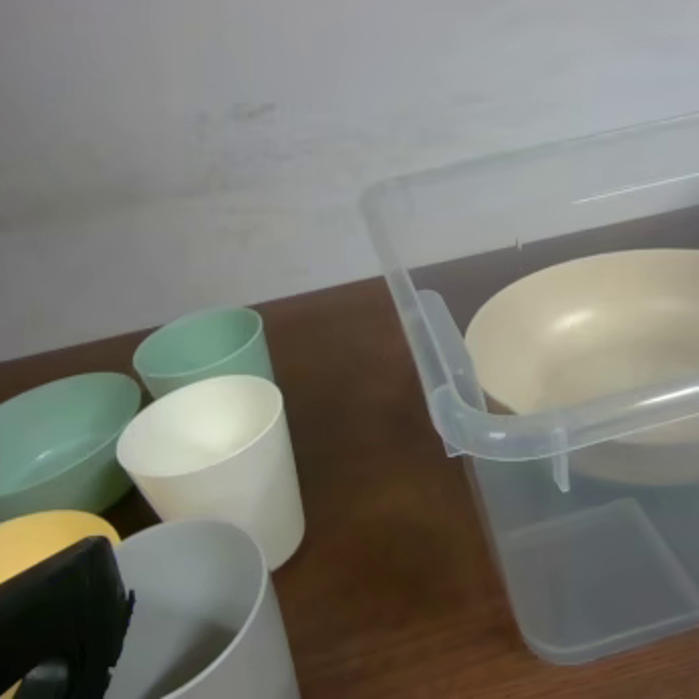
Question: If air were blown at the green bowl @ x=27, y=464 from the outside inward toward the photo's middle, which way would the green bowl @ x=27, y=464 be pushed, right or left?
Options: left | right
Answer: right

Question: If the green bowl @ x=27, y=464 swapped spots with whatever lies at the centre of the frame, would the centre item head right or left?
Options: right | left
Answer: left

